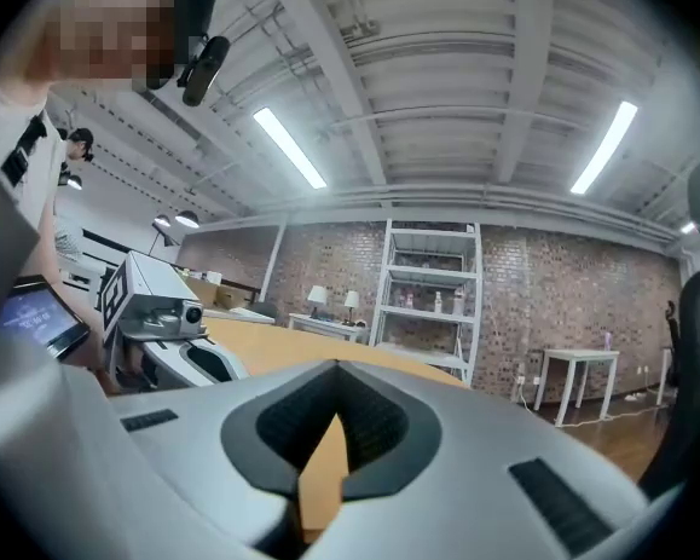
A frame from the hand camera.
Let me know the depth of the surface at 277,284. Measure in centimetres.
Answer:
301.2 centimetres
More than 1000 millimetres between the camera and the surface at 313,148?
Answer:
yes
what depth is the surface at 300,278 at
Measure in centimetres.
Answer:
287.4 centimetres
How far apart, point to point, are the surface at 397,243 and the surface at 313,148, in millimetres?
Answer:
1679 millimetres
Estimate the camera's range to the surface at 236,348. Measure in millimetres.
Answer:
430 millimetres
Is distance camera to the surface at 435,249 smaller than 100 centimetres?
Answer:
no
